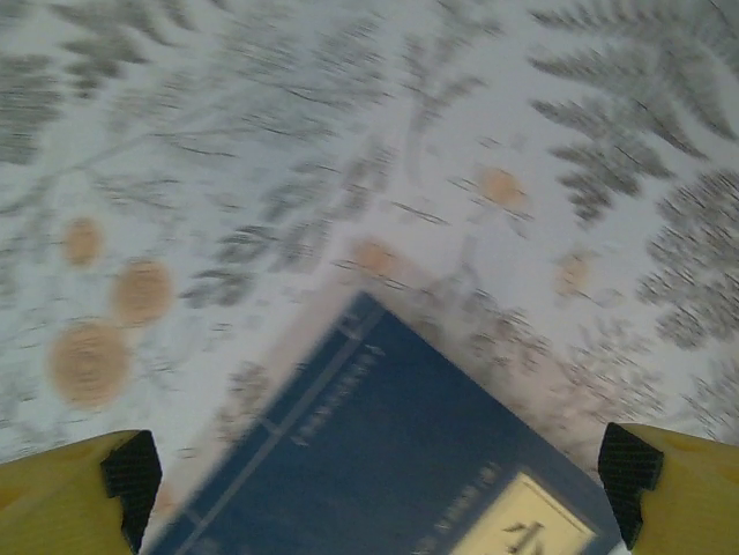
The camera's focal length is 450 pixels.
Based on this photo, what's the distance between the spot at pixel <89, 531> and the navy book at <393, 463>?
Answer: Roughly 11.4 centimetres.
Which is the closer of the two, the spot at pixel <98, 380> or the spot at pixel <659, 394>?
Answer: The spot at pixel <659, 394>.
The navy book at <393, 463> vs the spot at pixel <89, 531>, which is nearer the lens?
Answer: The spot at pixel <89, 531>.
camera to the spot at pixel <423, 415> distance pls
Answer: Roughly 16.9 centimetres.
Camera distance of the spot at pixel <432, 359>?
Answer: Roughly 17.1 centimetres.
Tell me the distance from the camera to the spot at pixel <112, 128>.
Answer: Roughly 20.7 centimetres.
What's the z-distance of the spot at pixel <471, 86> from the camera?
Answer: Roughly 18.4 centimetres.
